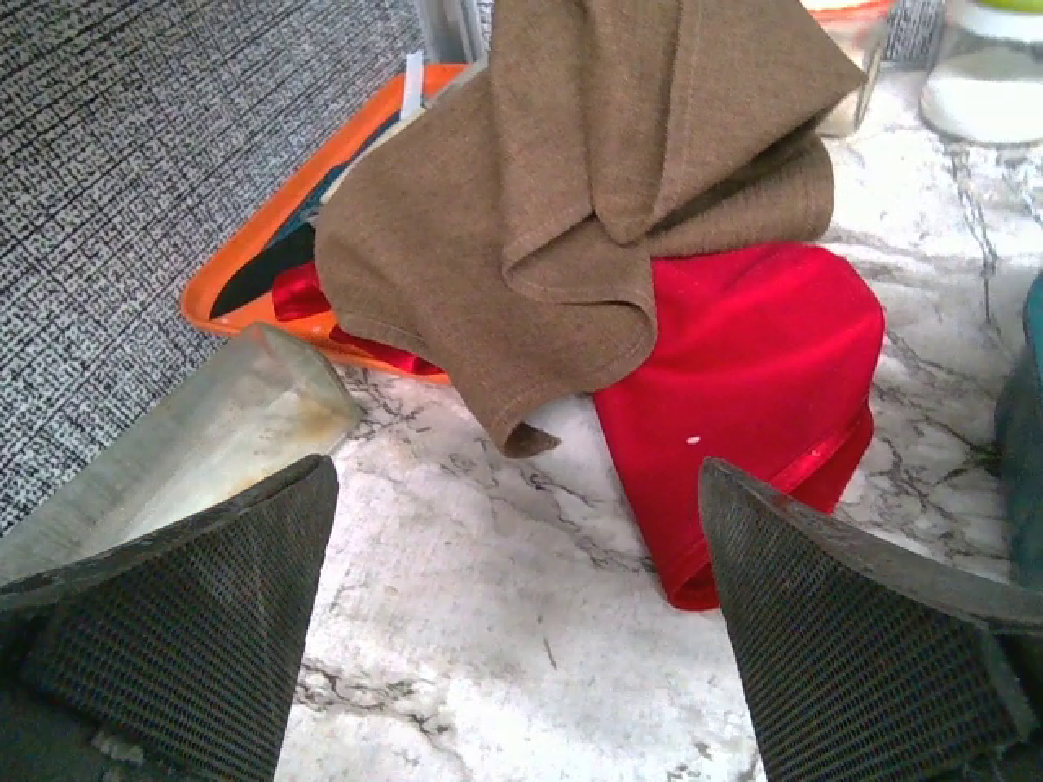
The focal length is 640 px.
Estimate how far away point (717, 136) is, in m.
0.251
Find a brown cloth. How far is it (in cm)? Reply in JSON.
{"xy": [628, 131], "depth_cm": 26.5}
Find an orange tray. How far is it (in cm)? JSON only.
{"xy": [378, 114], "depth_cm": 49.5}
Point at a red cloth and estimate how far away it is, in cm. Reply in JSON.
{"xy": [755, 378], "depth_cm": 26.6}
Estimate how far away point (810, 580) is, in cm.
9.2
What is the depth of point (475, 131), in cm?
32.9
